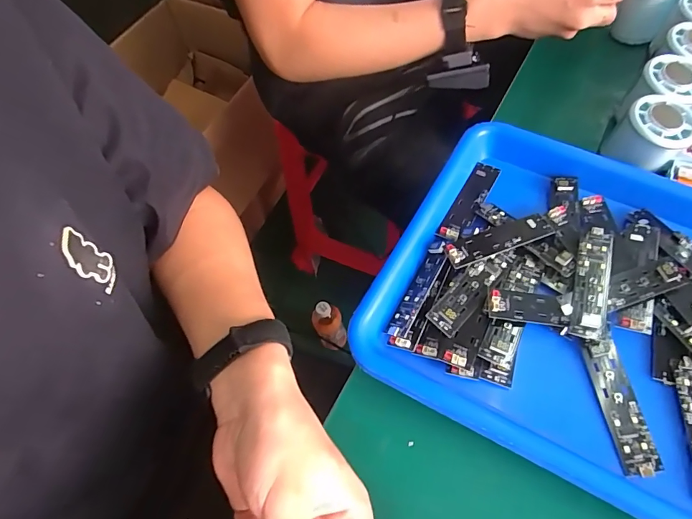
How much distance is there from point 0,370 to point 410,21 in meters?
0.44

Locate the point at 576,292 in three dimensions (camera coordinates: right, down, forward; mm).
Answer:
(170, 24, 295)

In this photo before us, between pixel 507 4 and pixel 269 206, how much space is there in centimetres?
87.1

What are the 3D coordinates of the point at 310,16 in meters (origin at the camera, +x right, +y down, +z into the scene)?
(-0.035, -0.255, 0.449)

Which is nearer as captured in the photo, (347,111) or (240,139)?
(347,111)

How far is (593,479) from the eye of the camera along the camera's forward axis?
0.769 feet

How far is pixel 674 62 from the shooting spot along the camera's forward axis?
0.36 metres

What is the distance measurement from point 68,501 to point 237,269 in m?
0.18

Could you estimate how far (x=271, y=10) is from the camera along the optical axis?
43.9 centimetres

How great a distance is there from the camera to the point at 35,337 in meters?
0.23

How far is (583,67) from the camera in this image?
479 millimetres

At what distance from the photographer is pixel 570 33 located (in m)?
0.42

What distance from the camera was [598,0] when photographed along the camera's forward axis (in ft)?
1.28

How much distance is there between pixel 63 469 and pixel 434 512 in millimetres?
231

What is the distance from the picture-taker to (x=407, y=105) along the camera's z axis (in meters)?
0.55

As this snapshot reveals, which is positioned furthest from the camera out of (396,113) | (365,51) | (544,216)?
(396,113)

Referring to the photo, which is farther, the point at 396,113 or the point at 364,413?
the point at 396,113

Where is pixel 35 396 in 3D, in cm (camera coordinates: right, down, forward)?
(-16.0, 7.1, 23.8)

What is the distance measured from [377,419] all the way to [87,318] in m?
0.20

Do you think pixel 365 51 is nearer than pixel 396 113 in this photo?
Yes

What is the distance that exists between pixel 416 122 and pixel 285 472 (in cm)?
46.7

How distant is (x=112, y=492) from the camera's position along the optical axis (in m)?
0.33

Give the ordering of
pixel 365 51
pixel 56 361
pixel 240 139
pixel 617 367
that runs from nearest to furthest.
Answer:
pixel 56 361
pixel 617 367
pixel 365 51
pixel 240 139
